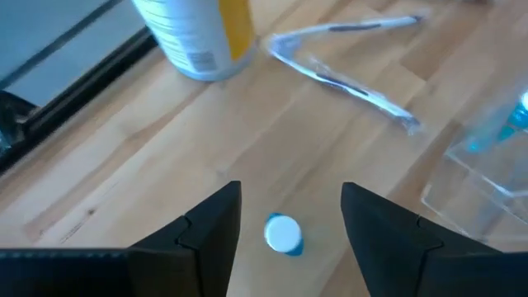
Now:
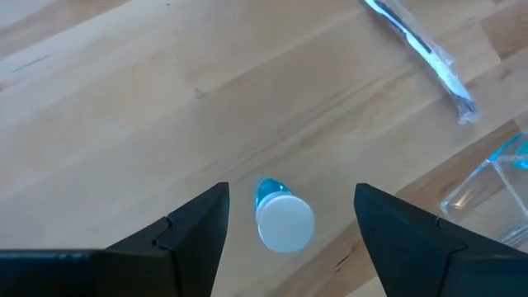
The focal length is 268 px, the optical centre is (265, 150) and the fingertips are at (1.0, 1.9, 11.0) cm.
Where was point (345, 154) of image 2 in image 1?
[330, 185]
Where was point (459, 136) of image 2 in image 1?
[414, 144]
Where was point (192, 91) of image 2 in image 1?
[214, 174]
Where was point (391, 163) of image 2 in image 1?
[369, 180]
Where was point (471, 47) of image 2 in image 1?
[398, 80]
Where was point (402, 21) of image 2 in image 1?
[340, 81]
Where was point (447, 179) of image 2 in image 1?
[419, 179]
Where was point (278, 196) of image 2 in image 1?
[278, 217]
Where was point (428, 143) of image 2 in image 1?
[392, 157]
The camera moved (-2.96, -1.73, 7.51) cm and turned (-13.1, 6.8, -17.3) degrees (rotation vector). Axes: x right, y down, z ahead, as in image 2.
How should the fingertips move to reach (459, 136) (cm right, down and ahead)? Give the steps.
Same point in image 1: (414, 144)
Lens distortion: small
Corrected for the turn = (414, 144) rotated by (13.1, -6.8, 17.3) degrees = (381, 123)
Shift in x = 381 - 459 = -78 px
Pixels from centre = 381 - 265 = 116 px
Depth = (focal length * move right - pixels from centre * move ahead) / shift = (268 * (-2.96) - 116 * 7.51) / (-78) = (-793.28 - 871.16) / (-78) = -1664.44 / (-78) = 21.3 cm
Right of the camera: about 15.6 cm
Down from the camera: about -1.2 cm
From the fingertips = (right, down, depth) - fingertips = (15.6, -1.2, 21.3) - (1.0, 1.9, 11.0) = (14.6, -3.1, 10.3) cm
Would closing now pinch that exact spot? no
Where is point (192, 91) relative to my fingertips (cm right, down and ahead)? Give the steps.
Same point in image 1: (214, 174)
Lens distortion: small
Corrected for the turn = (214, 174) rotated by (13.1, -6.8, 17.3) degrees = (184, 91)
Shift in x = 184 - 192 = -8 px, too small to triangulate
Estimated depth: about 19.6 cm
Right of the camera = (x - centre x) * depth / focal length = (192 - 265) * 19.6 / 268 = -5.3 cm
Down from the camera = (y - centre y) * depth / focal length = (91 - 150) * 19.6 / 268 = -4.3 cm
From the fingertips = (right, down, depth) - fingertips = (-5.3, -4.3, 19.6) - (1.0, 1.9, 11.0) = (-6.3, -6.2, 8.6) cm
Would closing now pinch that exact spot? no
